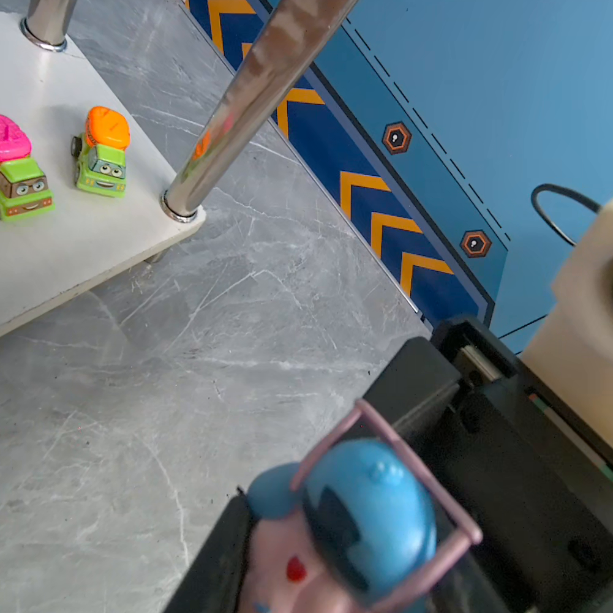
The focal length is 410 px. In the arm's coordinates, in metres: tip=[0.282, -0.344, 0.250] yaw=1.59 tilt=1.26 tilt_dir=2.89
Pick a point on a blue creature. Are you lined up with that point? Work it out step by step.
Blue creature: at (348, 531)
Spot straight below the gripper: (56, 603)
Offset right in the picture ≈ -0.016 m, ignoring height (the point only appears right of the landing spot because of the viewpoint)
Offset up in the picture ≈ -0.008 m, ignoring height (the point only appears above the landing spot because of the viewpoint)
Picture right, in the arm's axes = (cos(yaw), sin(yaw)) = (cos(1.59), sin(1.59)) = (-0.019, 1.000)
Picture up, in the arm's axes = (-sin(yaw), cos(yaw)) = (-1.000, -0.019)
Move = offset right · picture right + offset up · picture up = -0.016 · (-0.019, 1.000) + (-0.008) · (-1.000, -0.019) = (0.008, -0.016) m
Target = tip + move = (0.282, -0.344) + (0.008, -0.016) = (0.290, -0.360) m
Length of the move = √(0.008² + (-0.016)²) = 0.018 m
Lined up (within 0.02 m)? 0.018 < 0.02, so yes
